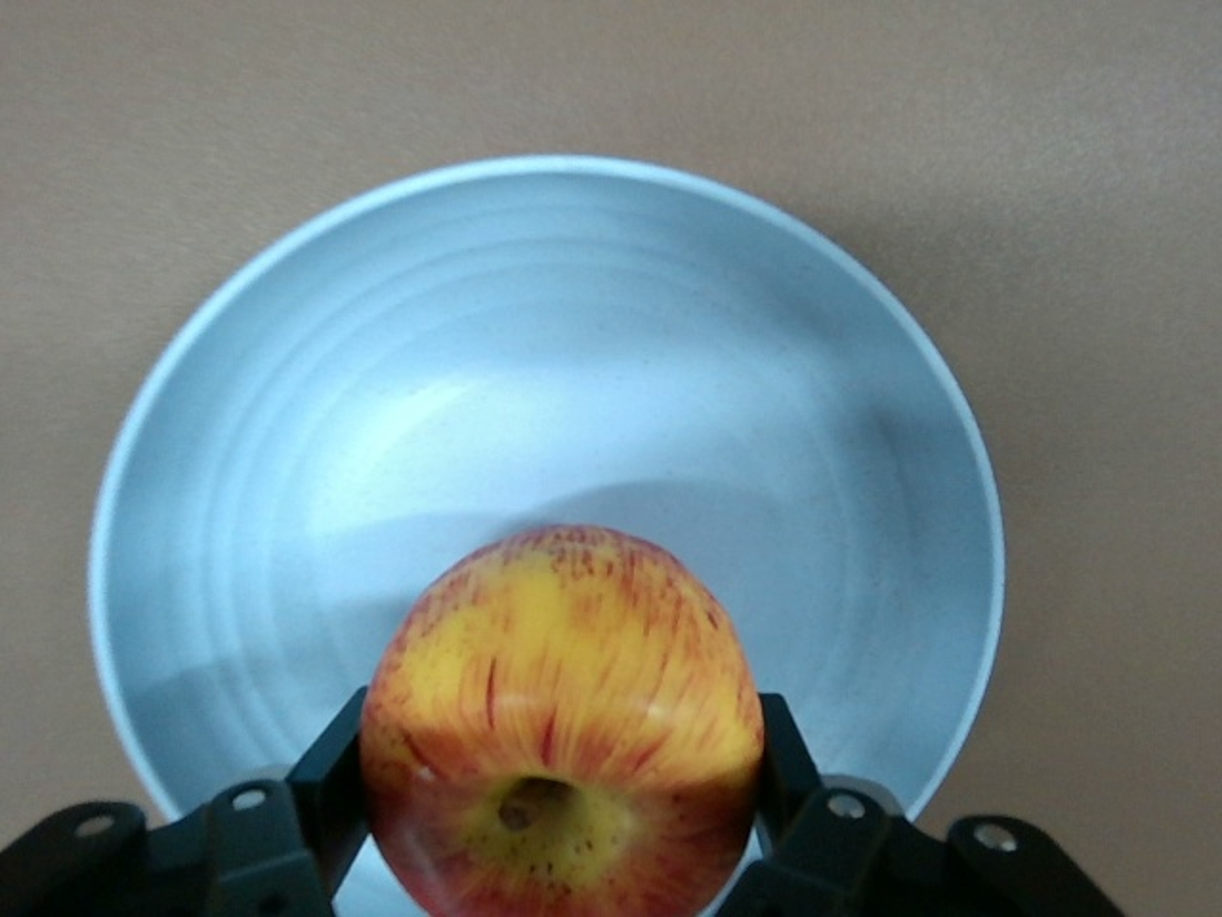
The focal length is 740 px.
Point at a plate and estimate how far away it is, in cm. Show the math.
Pixel: (493, 348)
Opposite edges: (101, 487), (993, 485)
Span in pixels = √((993 − 101)² + (487 − 485)²) = 892 px
Physical span ≈ 18.5 cm
Distance = focal length × physical span / span in pixels = 740 × 18.5 / 892 = 15.3 cm
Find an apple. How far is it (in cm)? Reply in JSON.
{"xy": [562, 721], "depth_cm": 10.8}
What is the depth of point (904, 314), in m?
0.148
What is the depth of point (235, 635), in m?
0.170
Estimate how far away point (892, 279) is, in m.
0.174
